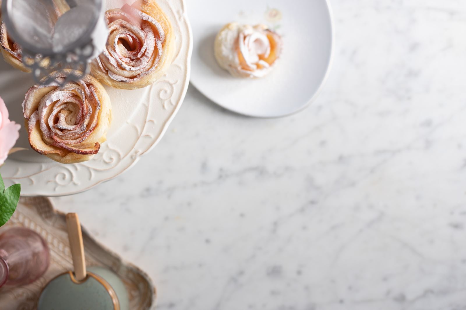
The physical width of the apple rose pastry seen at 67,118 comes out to 7.2 cm.
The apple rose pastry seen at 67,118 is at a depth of 47.8 cm.
